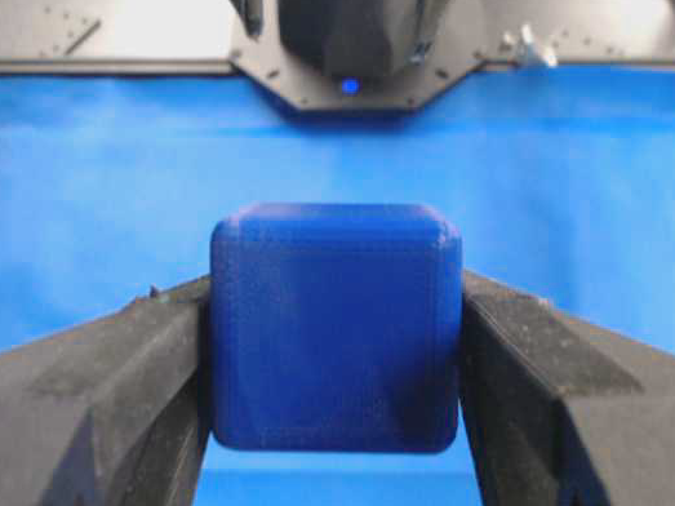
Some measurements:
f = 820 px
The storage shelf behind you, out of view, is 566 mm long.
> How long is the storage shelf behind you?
566 mm
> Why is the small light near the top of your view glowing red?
It isn't red; it's glowing blue.
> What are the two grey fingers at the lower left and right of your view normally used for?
gripping objects
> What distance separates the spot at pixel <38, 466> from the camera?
~88 mm
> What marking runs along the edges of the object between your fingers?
lines of stitching
